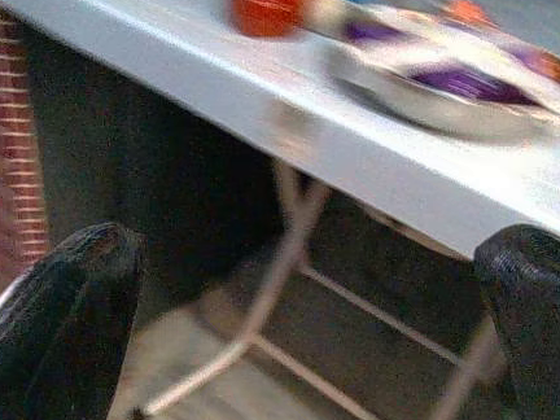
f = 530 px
- Estimate how far from the lens the spot at (128, 51) is. (Unit: inches)
- 14.1 inches
- Do you think the spot at (340, 7) or the spot at (380, 39) is closer to the camera?
- the spot at (380, 39)
- Camera-to-spot at (414, 95) range? (Unit: inches)
- 10.7 inches
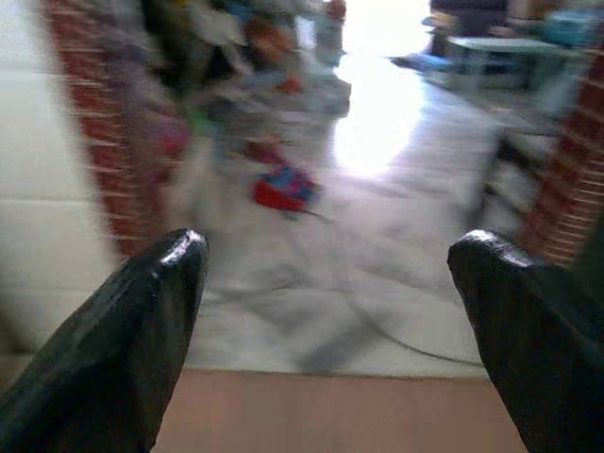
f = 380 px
- Estimate how far from the lens the spot at (380, 343) is. (Unit: inches)
- 38.8 inches
- Do you think the spot at (145, 275) or the spot at (169, 160) is closer to the camera?
- the spot at (145, 275)
- Camera-to-spot at (311, 433) range? (Unit: inches)
- 32.1 inches
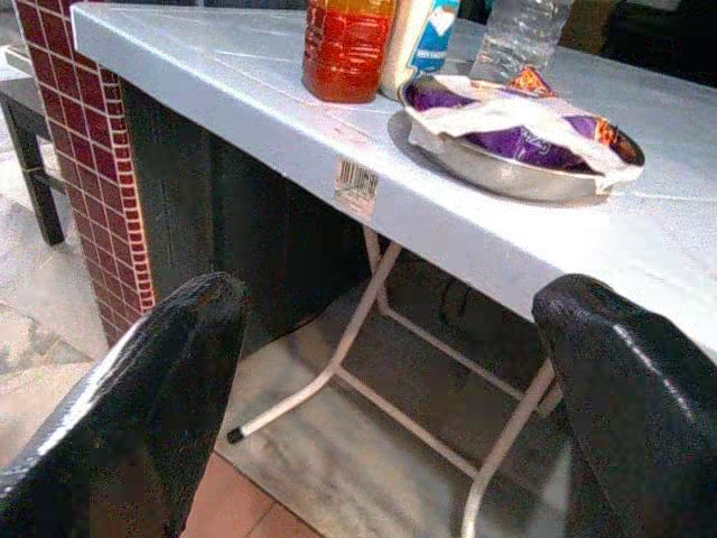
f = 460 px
- Estimate how far from the lens the spot at (515, 144) is. (Unit: inches)
- 11.0 inches
- Do you think the spot at (680, 187) or the spot at (115, 120) is closer to the camera?
- the spot at (680, 187)
- Camera-to-spot at (179, 466) range? (Unit: inches)
- 2.7 inches
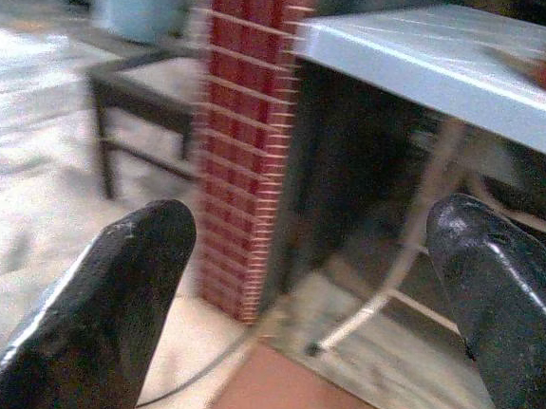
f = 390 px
- Estimate how far from the lens the spot at (417, 343) is. (Unit: inches)
- 37.4 inches
- Do you think the spot at (288, 122) or the spot at (541, 301) is closer to the camera?
- the spot at (541, 301)
- Camera-to-spot at (222, 337) range? (Unit: inches)
- 35.2 inches
